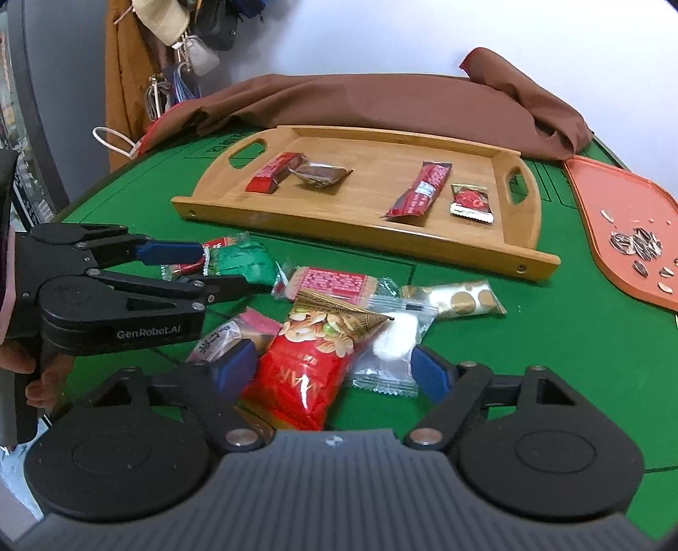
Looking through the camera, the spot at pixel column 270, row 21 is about 0.868m away.
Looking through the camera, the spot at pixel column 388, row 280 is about 0.237m away.
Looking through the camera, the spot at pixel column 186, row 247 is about 0.220m away.
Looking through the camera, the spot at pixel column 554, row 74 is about 0.644m away.
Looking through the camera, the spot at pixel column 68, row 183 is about 0.895m away.
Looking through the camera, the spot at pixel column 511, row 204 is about 0.282m away.
